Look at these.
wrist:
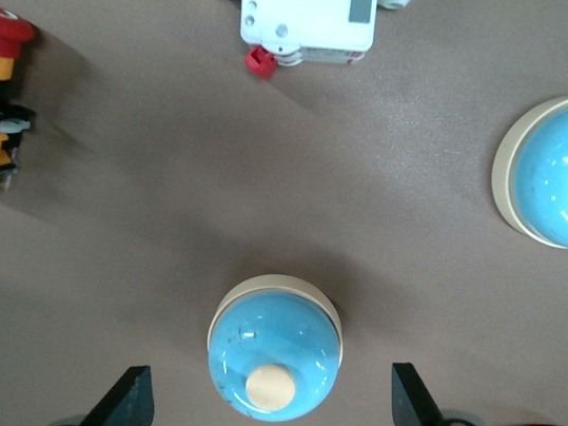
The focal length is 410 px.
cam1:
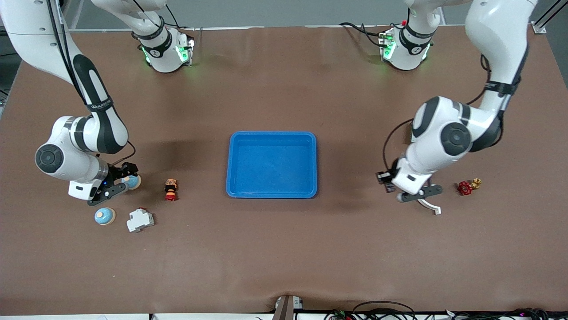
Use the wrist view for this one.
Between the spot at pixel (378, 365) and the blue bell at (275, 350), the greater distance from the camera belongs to the spot at pixel (378, 365).
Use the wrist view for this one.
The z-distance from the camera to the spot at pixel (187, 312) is 0.200 m.
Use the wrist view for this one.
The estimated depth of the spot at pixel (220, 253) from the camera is 0.192 m.
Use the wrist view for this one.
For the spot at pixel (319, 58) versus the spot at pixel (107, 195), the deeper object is the spot at pixel (107, 195).
